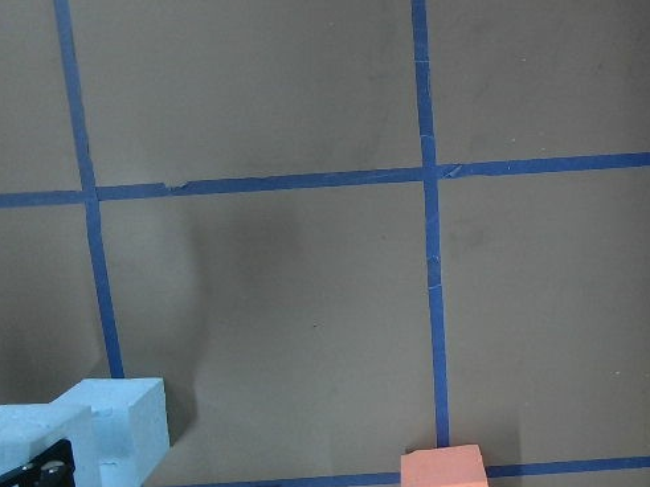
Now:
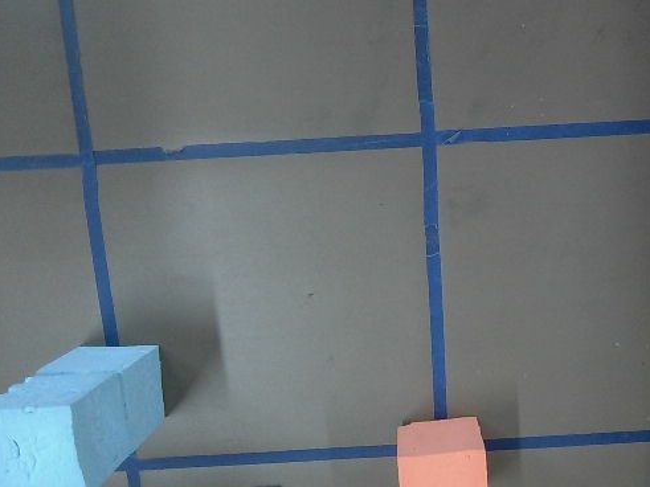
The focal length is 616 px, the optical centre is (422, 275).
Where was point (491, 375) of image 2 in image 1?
[493, 404]
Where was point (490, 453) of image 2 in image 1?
[492, 480]
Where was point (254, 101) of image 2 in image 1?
[256, 137]
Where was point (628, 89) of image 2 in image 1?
[628, 122]
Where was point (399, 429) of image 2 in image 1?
[402, 457]
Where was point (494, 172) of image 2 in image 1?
[495, 205]
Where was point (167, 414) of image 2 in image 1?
[172, 445]
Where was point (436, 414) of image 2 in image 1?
[438, 442]
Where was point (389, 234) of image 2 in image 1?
[391, 267]
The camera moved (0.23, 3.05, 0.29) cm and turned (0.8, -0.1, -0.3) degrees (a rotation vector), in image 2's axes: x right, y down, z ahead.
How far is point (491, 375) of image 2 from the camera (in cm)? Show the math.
Match in image 1: (493, 404)
Lens distortion: small
Corrected for the turn = (493, 404) rotated by (-0.8, 0.1, 0.3) degrees = (494, 413)
Shift in y = 413 - 375 = 38 px
Pixels from centre = 413 - 275 = 138 px
Depth = (focal length * move down - pixels from centre * move ahead) / shift = (616 * 3.05 - 138 * 0.29) / 38 = (1878.8 - 40.02) / 38 = 1838.78 / 38 = 48.4 cm
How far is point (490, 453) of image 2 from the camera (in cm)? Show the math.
Match in image 1: (492, 480)
Lens distortion: small
Corrected for the turn = (492, 480) rotated by (-0.8, 0.1, 0.3) degrees = (492, 490)
Shift in y = 490 - 453 = 37 px
Pixels from centre = 490 - 275 = 215 px
Depth = (focal length * move down - pixels from centre * move ahead) / shift = (616 * 3.05 - 215 * 0.29) / 37 = (1878.8 - 62.35) / 37 = 1816.45 / 37 = 49.1 cm
